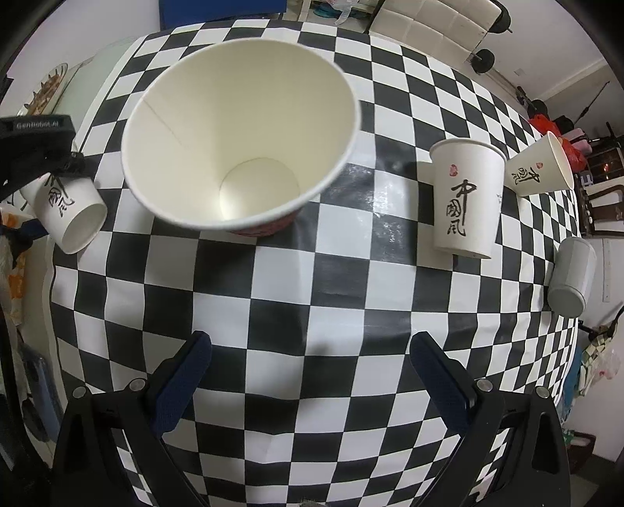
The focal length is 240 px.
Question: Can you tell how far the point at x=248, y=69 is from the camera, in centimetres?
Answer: 8.1 centimetres

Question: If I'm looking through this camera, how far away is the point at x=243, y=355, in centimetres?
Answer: 17.1 centimetres

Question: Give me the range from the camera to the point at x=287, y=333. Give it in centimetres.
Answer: 17.7 centimetres

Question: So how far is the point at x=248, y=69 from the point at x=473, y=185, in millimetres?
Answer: 167 millimetres

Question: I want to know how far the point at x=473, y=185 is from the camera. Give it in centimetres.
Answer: 14.4 centimetres

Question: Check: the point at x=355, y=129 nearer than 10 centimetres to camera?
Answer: yes

